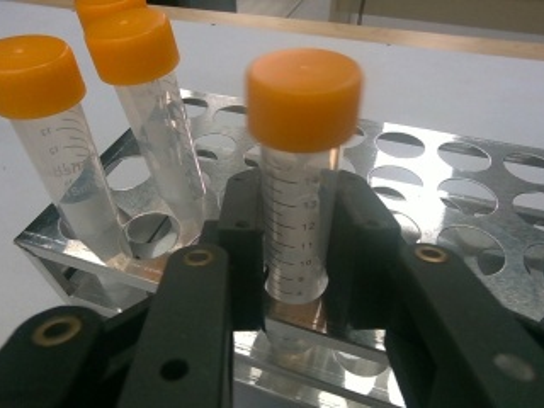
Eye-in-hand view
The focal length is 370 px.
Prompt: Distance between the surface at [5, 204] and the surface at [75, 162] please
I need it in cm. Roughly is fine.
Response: ~17cm.

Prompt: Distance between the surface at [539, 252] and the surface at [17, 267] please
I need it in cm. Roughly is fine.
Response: ~23cm.

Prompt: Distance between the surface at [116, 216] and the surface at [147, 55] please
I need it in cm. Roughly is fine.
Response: ~5cm.

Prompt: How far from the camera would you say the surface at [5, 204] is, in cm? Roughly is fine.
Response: ~23cm.

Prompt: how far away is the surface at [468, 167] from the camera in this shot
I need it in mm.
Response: ~142mm.

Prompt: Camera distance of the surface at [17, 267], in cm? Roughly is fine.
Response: ~19cm.

